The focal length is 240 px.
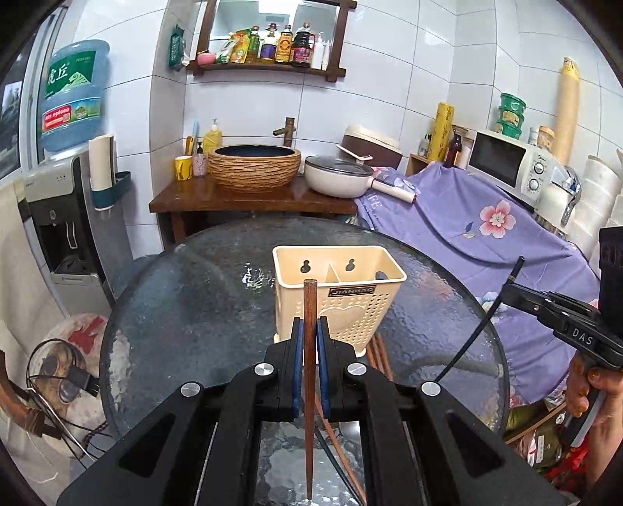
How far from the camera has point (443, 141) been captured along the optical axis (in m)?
1.038

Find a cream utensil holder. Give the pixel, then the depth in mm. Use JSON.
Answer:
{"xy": [343, 288], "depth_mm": 238}

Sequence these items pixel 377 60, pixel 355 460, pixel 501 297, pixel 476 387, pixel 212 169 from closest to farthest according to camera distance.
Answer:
pixel 501 297, pixel 355 460, pixel 476 387, pixel 212 169, pixel 377 60

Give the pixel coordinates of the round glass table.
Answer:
[175, 311]

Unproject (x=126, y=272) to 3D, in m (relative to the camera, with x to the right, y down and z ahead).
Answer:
(-0.749, 0.042, 0.757)

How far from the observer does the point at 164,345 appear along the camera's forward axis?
30.1 cm

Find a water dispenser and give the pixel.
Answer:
(58, 202)

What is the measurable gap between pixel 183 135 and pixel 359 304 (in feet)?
3.999

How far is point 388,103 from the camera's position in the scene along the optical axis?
1.067 m

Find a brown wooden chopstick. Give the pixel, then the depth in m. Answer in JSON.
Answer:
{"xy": [310, 304], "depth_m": 0.114}

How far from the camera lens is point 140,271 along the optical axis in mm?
421

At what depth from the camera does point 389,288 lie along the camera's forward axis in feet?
0.842

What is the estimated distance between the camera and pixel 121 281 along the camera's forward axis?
2.346 ft

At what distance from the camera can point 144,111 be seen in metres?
0.562

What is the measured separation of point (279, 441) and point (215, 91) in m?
1.315

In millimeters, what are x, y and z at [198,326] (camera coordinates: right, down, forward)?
(-182, 105, 344)

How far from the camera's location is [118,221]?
719 mm

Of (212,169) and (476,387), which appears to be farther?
(212,169)

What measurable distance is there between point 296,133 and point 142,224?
85.8 centimetres

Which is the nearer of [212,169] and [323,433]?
[323,433]

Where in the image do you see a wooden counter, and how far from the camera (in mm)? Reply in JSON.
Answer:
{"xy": [233, 198], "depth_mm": 801}

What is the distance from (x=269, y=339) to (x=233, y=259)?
229mm

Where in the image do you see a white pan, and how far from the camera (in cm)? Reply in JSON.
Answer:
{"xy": [338, 179], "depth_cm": 83.3}
